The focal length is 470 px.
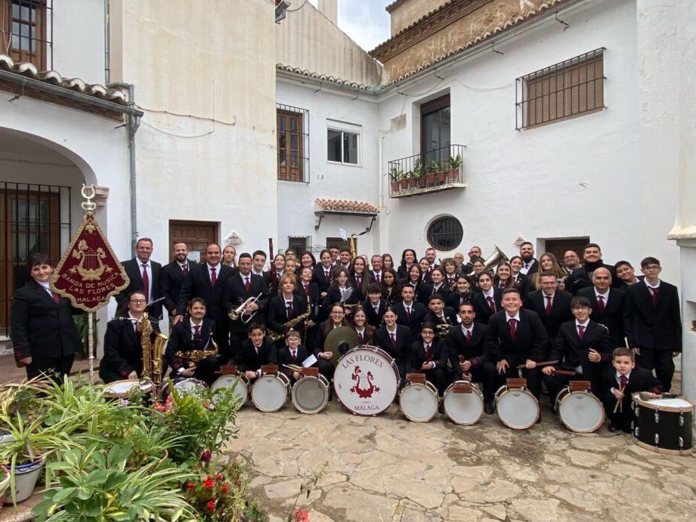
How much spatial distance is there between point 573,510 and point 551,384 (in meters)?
2.08

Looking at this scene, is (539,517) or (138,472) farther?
(539,517)

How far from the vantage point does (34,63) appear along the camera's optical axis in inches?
327

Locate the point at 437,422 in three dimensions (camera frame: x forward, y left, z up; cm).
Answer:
(540, -102, -184)

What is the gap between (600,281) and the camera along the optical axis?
5742 millimetres

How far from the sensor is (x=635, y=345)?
18.5ft

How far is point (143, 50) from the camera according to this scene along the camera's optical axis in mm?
8343

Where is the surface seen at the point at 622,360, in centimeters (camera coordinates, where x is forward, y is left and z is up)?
(504, -291, -106)

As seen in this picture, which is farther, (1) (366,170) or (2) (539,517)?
(1) (366,170)

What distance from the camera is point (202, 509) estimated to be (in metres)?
2.61

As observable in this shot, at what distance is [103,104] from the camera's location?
7.37 metres

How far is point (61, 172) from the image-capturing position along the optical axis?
9064 millimetres

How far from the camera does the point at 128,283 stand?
5.28 meters

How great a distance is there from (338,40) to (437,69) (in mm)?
4115

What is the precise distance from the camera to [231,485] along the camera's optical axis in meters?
2.85

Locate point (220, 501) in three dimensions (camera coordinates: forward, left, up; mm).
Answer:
(2650, 710, -1341)

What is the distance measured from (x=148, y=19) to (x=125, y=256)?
426 cm

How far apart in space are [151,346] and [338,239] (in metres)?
8.20

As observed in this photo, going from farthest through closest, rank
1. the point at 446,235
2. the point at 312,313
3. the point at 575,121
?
1. the point at 446,235
2. the point at 575,121
3. the point at 312,313

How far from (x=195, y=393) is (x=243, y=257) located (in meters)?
3.31

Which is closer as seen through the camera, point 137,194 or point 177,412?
point 177,412

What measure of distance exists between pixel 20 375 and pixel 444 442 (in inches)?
238

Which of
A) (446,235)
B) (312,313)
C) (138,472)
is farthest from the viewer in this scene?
(446,235)
